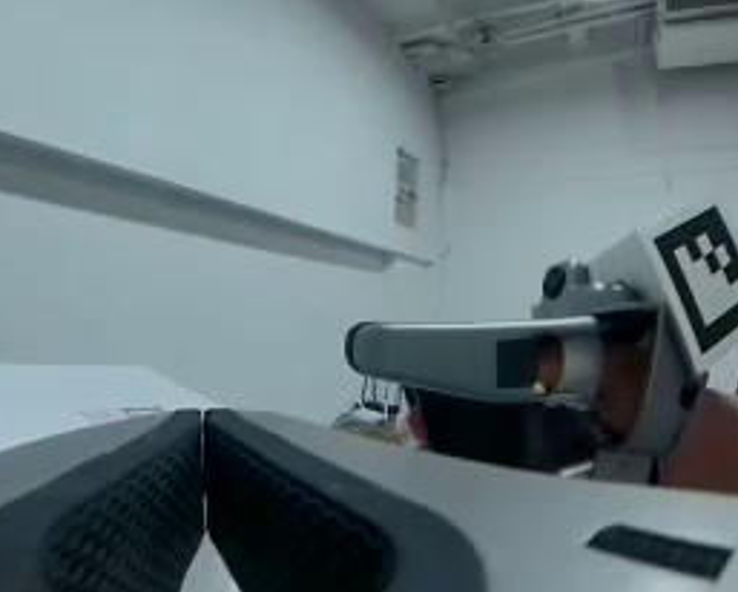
Prompt: Under 1 m from the camera, point (394, 182)? Return a boolean.
Response: false

Prompt: How much is the distance from point (374, 148) to point (595, 193), in meters? Number only.
Response: 1.85

Prompt: Let me check the distance from point (555, 61) to point (452, 145). Answer in meters. Number only.
Response: 1.14

Prompt: How far away from the viewer does point (216, 173) sit, in meters? Number only.
Response: 1.58

Prompt: Quick one: point (374, 148) or point (268, 262), which is farther out from the camera?
Response: point (374, 148)

